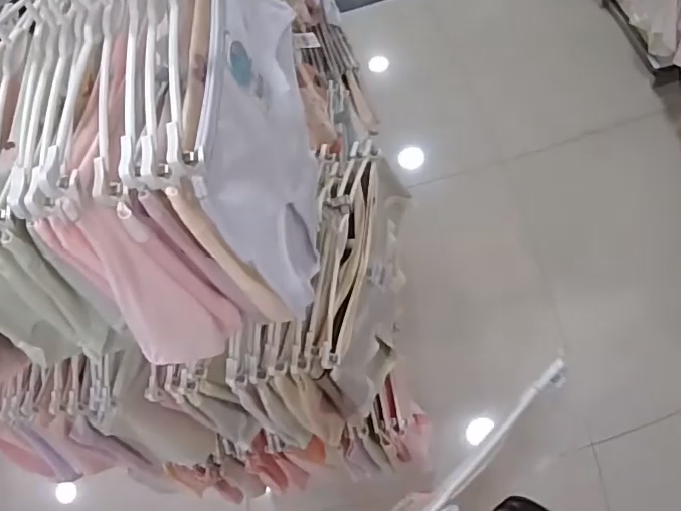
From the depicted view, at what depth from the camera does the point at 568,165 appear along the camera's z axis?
5.210ft

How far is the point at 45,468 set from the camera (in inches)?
27.16

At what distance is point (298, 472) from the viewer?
0.985 meters

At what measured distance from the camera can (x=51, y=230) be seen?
1.032 feet

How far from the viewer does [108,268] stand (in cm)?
33.3
